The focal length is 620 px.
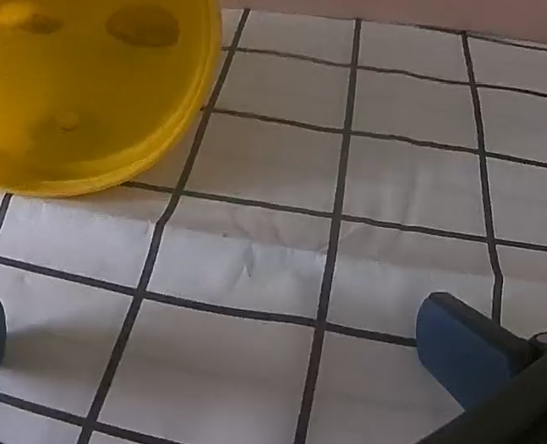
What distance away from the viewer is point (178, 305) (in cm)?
17.9

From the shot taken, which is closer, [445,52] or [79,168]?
[79,168]

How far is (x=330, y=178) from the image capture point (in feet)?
0.723

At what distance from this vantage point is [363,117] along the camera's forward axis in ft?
0.796

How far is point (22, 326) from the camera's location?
168mm

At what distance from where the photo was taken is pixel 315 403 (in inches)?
6.41

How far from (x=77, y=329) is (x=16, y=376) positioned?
0.022m

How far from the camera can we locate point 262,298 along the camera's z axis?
0.604 feet

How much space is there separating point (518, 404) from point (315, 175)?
0.501 ft

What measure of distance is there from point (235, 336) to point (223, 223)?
0.135 feet

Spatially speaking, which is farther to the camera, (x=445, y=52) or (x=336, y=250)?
(x=445, y=52)

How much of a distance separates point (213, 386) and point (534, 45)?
22.8 cm

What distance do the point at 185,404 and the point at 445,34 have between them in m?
0.210

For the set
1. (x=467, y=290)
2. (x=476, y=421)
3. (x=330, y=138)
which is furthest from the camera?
(x=330, y=138)

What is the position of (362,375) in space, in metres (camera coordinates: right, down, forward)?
(0.024, 0.042, 0.170)

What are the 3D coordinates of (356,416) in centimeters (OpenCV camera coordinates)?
(2.2, 5.1, 16.1)

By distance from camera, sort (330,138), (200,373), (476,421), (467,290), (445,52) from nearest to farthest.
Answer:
(476,421) → (200,373) → (467,290) → (330,138) → (445,52)

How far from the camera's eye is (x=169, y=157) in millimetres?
215

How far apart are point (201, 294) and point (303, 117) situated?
89 millimetres

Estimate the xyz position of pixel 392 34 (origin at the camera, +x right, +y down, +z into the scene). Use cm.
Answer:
(5.5, -8.4, 28.0)

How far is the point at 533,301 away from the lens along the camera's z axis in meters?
0.192

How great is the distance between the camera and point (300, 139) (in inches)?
9.14
